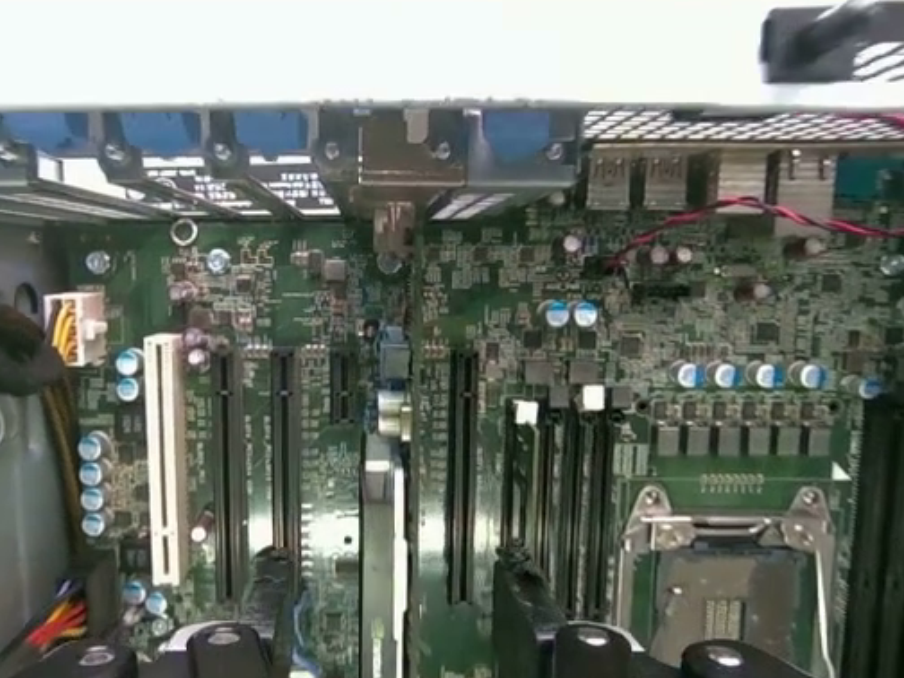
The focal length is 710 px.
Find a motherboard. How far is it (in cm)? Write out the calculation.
Location: (616, 377)
Endpoints: (82, 525), (862, 411)
Apparent size = √((862 − 82)² + (525 − 411)²) = 788 px
Real size ≈ 27.4 cm
Distance from the camera = focal length × real size / apparent size = 710 × 27.4 / 788 = 24.7 cm
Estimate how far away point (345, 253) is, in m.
0.241
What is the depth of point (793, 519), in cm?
24.4
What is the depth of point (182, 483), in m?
0.245
